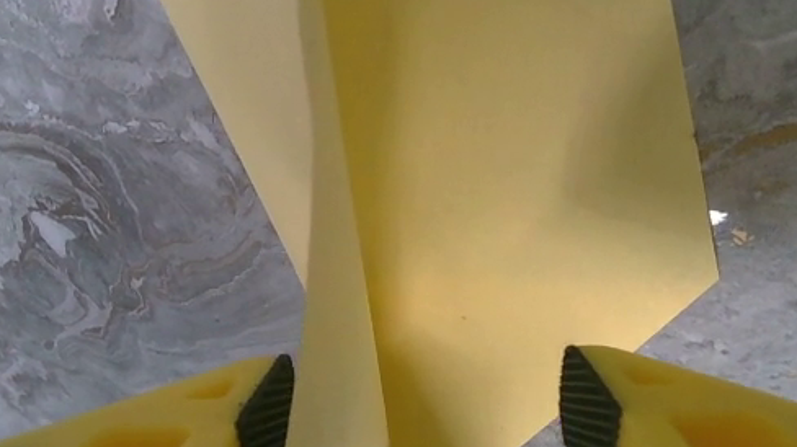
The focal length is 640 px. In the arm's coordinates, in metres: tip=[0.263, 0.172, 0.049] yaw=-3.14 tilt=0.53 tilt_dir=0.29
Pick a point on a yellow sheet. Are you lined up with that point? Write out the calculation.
Yellow sheet: pixel (510, 115)
Where the gripper would land: (519, 232)
Error right in the image ≈ -0.003 m
Error up in the image ≈ 0.025 m
Image right, in the arm's axes = (cos(yaw), sin(yaw)) = (cos(-3.14), sin(-3.14)) = (-1.000, -0.002)
Image up, in the arm's axes = (-sin(yaw), cos(yaw)) = (0.002, -1.000)
Move = error right × image right + error up × image up = -0.003 × (-1.000, -0.002) + 0.025 × (0.002, -1.000) = (0.003, -0.025) m
New position = tip + move = (0.263, 0.172) + (0.003, -0.025) = (0.266, 0.147) m
Length of the move = √(0.003² + (-0.025)²) = 0.025 m
Lined up (within 0.02 m)? 0.025 ≥ 0.02, so no
